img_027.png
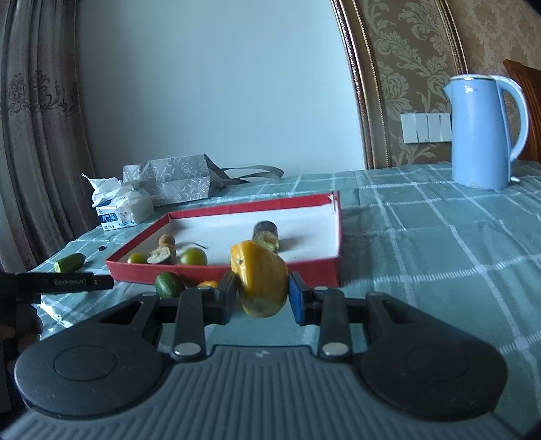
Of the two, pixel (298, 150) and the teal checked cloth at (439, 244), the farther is pixel (298, 150).
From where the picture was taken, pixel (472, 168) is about 36.5 cm away.
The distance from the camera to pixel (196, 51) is 78.3 cm.
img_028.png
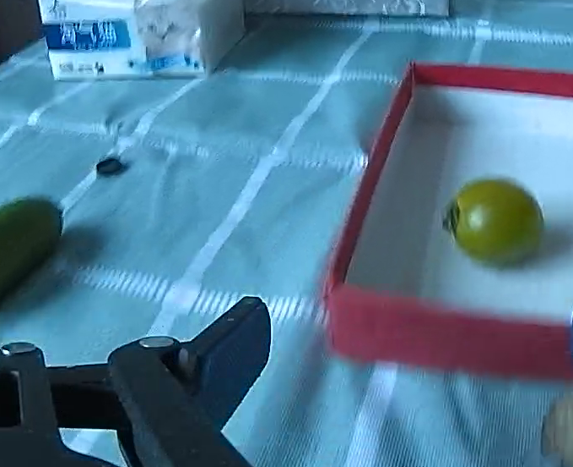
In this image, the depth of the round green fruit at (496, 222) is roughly 22.4 cm.
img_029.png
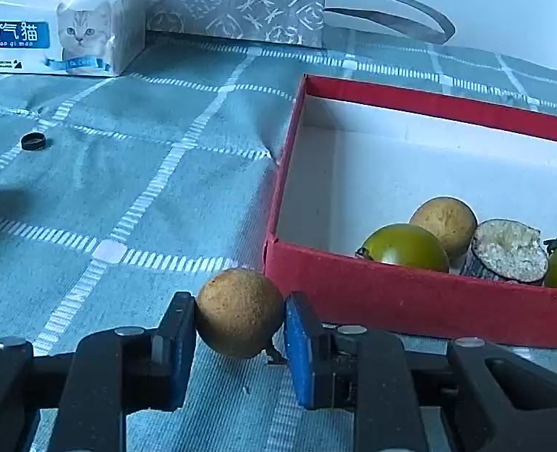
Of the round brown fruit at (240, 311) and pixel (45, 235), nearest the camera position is the round brown fruit at (240, 311).
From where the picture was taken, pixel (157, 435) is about 15.3 cm away.
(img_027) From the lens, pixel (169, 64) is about 82.7 cm away.
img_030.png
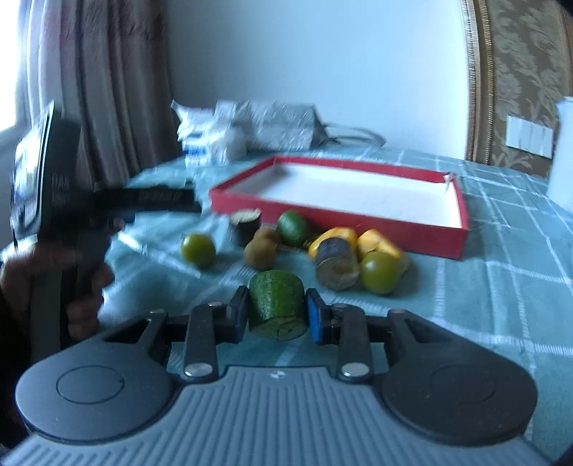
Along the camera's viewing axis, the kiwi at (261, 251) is 23.6 cm out.
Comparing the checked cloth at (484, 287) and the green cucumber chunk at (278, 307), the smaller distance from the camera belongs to the green cucumber chunk.
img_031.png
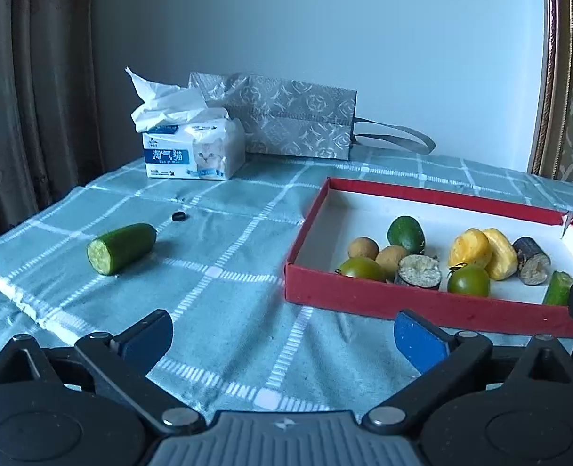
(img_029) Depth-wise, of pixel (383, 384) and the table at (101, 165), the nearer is pixel (383, 384).
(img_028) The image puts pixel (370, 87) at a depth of 38.6 cm.
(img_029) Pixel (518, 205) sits 29.3 cm from the camera.
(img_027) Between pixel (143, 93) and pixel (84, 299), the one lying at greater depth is pixel (143, 93).
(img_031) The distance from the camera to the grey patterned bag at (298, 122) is 55.4 cm.
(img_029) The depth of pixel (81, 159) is 28.5 cm.
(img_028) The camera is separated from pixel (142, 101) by 39.9 cm.
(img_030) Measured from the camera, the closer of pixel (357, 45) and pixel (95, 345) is pixel (95, 345).
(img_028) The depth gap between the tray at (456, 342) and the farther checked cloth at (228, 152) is 14.7 cm.
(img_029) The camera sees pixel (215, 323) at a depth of 13.6 cm.
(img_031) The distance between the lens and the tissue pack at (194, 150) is 46.0 cm.
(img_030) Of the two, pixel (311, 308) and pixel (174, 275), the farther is pixel (174, 275).
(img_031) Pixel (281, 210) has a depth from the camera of 39.6 cm.
